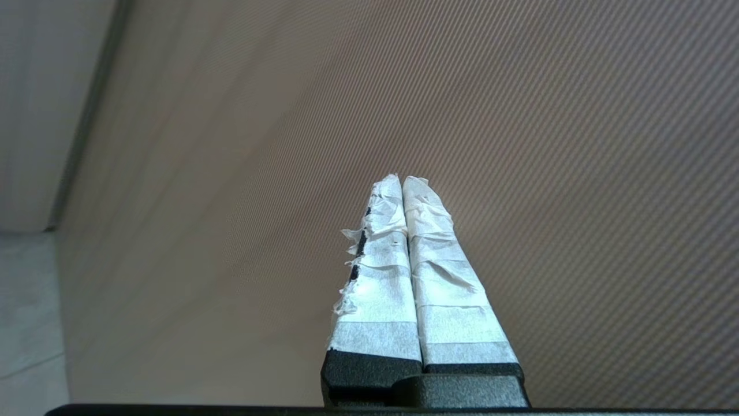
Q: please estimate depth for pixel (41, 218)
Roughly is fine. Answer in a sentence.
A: It's roughly 61cm from the lens.
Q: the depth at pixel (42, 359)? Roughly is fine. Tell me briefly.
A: 61cm from the camera.
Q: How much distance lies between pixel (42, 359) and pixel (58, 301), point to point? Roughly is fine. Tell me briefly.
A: Roughly 10cm in a straight line.
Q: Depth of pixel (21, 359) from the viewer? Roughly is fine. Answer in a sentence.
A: I'd estimate 59cm.
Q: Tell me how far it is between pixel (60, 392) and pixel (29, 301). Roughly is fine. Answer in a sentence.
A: The distance is about 16cm.
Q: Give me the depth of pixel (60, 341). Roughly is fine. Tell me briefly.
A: Approximately 63cm.
